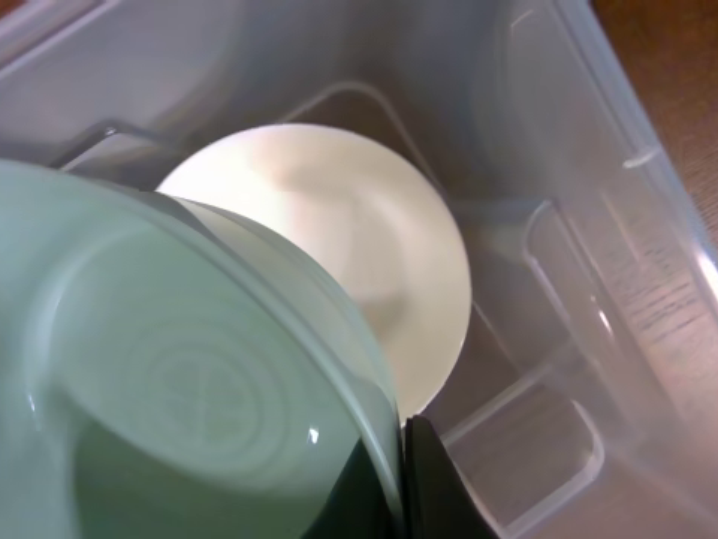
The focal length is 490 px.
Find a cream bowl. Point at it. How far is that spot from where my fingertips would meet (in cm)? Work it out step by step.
Where the fingertips would meet: at (399, 443), depth: about 9.5 cm
Cream bowl: at (358, 240), depth: about 20.8 cm
Forward = object depth - fingertip depth = 20.8 - 9.5 = 11.3 cm
Right of the fingertips: about -1.9 cm
Down from the fingertips: about -4.7 cm
Straight-line distance = sqrt(forward^2 + right^2 + down^2) = sqrt(11.3^2 + (-1.9)^2 + (-4.7)^2) = 12.4 cm
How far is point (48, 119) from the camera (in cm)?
20.3
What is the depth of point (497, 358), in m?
0.248
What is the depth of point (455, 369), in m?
0.245
